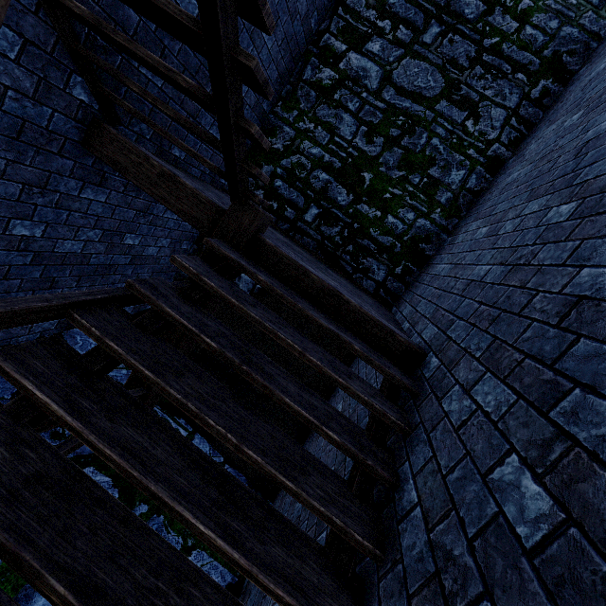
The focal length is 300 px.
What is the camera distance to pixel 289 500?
12.0 ft

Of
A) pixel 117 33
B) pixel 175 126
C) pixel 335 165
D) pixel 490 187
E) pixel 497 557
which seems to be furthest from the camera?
pixel 335 165

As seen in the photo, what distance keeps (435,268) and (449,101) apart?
295cm

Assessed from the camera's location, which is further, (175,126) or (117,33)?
(175,126)

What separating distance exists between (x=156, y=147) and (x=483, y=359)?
14.3 ft

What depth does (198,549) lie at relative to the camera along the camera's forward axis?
3.17m

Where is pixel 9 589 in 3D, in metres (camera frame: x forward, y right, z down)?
(2.22, -2.15, 2.10)

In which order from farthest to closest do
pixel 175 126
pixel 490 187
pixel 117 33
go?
pixel 490 187, pixel 175 126, pixel 117 33

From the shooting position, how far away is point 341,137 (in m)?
5.53

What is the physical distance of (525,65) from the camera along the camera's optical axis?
16.0ft

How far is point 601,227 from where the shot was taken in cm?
172

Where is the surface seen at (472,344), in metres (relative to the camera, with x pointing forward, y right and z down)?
(2.16, 1.21, 0.29)

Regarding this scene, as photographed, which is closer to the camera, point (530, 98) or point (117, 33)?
point (117, 33)

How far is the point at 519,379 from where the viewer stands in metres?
1.53

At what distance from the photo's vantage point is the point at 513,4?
15.8ft

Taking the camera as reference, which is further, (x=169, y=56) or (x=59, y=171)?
(x=169, y=56)

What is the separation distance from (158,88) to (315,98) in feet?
10.1

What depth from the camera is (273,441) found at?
1790 millimetres

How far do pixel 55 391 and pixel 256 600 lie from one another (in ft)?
8.45

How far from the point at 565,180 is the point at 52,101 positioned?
4480 mm

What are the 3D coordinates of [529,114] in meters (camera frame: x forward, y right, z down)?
(4.96, 3.71, -3.09)

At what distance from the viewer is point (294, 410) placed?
190 centimetres

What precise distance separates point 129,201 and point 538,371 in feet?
15.4
